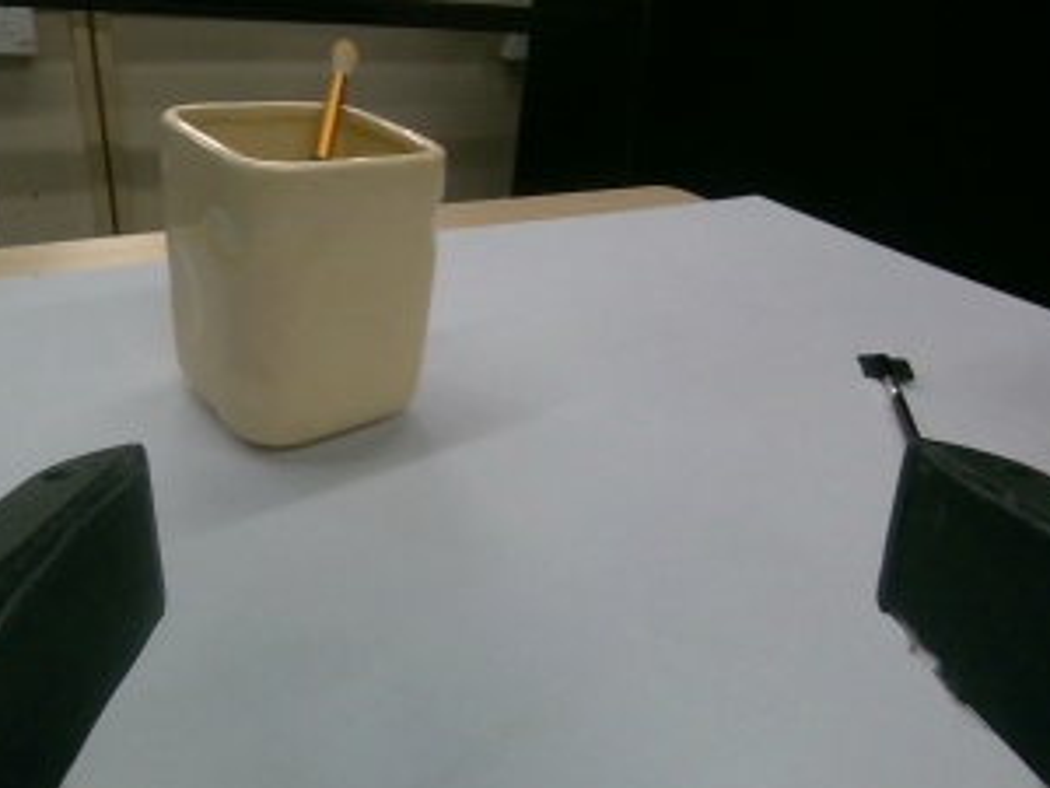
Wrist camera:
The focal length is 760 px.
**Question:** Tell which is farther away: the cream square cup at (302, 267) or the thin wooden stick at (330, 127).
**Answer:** the thin wooden stick

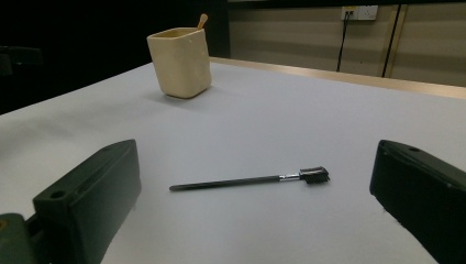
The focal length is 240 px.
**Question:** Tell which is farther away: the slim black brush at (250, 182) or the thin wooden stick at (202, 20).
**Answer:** the thin wooden stick

